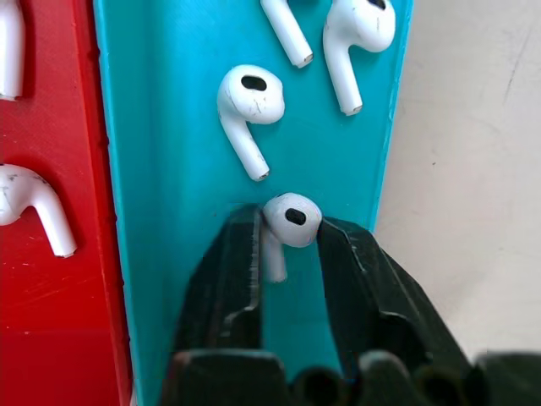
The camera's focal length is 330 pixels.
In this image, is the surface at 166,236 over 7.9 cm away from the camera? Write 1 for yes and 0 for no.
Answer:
1
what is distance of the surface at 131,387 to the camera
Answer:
8.5 cm
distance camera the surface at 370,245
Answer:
7.6 cm
